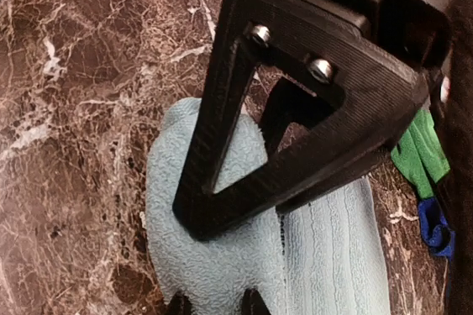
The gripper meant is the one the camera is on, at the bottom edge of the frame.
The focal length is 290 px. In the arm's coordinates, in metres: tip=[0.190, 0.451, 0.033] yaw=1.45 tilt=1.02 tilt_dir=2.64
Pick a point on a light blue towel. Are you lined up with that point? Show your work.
Light blue towel: pixel (322, 287)
Where the gripper would land if lowered straight down: (215, 303)
Offset right in the image ≈ 0.073 m
Offset up in the image ≈ 0.004 m
Image right, in the arm's axes = (cos(yaw), sin(yaw)) = (cos(1.45), sin(1.45)) = (0.121, 0.993)
Image up, in the arm's axes = (-sin(yaw), cos(yaw)) = (-0.993, 0.121)
Move = offset right × image right + offset up × image up = 0.073 × (0.121, 0.993) + 0.004 × (-0.993, 0.121) = (0.005, 0.073) m
Target = tip + move = (0.190, 0.451) + (0.005, 0.073) = (0.195, 0.524) m
Length of the move = √(0.005² + 0.073²) = 0.073 m
Lined up (within 0.02 m)? 0.073 ≥ 0.02, so no
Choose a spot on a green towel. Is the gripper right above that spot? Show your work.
Green towel: pixel (419, 157)
Where the gripper would land if lowered straight down: (215, 303)
Offset right in the image ≈ 0.225 m
Offset up in the image ≈ 0.110 m
Image right, in the arm's axes = (cos(yaw), sin(yaw)) = (cos(1.45), sin(1.45)) = (0.121, 0.993)
Image up, in the arm's axes = (-sin(yaw), cos(yaw)) = (-0.993, 0.121)
Move = offset right × image right + offset up × image up = 0.225 × (0.121, 0.993) + 0.110 × (-0.993, 0.121) = (-0.082, 0.237) m
Target = tip + move = (0.190, 0.451) + (-0.082, 0.237) = (0.108, 0.688) m
Length of the move = √((-0.082)² + 0.237²) = 0.251 m
Lined up (within 0.02 m)? 0.251 ≥ 0.02, so no
